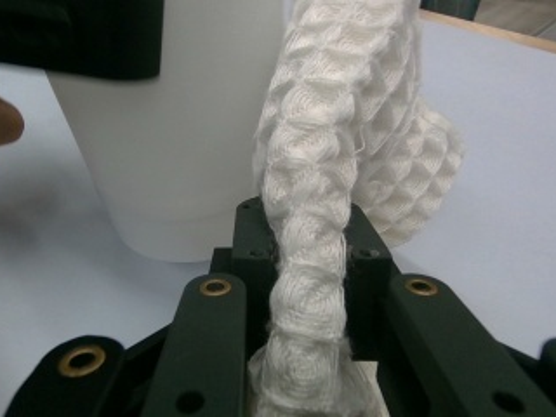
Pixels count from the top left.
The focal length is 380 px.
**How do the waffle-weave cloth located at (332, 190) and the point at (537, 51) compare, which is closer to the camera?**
waffle-weave cloth located at (332, 190)

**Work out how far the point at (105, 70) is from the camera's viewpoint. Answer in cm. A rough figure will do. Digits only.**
10

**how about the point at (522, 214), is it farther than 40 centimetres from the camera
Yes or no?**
No

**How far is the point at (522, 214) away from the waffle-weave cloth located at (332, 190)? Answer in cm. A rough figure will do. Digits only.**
16

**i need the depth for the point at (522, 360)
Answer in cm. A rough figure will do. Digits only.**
7

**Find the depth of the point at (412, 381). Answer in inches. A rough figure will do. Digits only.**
3

